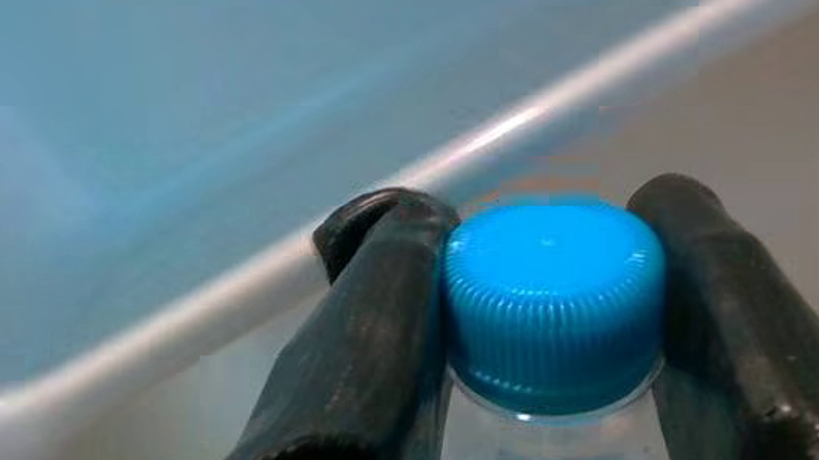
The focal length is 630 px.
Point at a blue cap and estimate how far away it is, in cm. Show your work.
Position in the image: (556, 286)
Edge pixels: (446, 310), (661, 303)
Span in the image = √((661 − 446)² + (310 − 303)²) = 215 px
Physical span ≈ 2.6 cm
Depth = focal length × physical span / span in the image = 630 × 2.6 / 215 = 7.6 cm
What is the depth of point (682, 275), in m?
0.07
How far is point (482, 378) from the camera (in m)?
0.08
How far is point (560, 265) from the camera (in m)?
0.08
